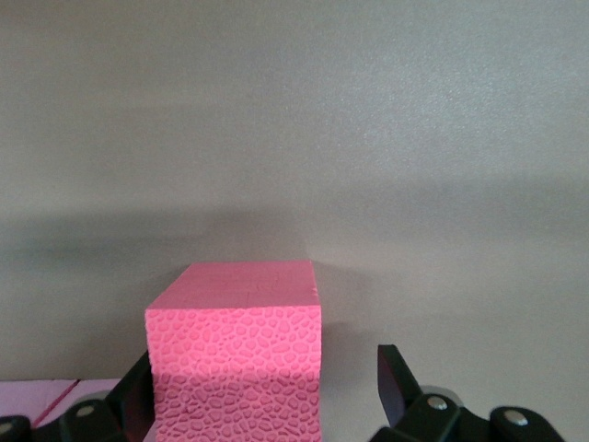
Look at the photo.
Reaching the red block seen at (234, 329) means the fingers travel 1 cm left, 3 cm up and 4 cm back.
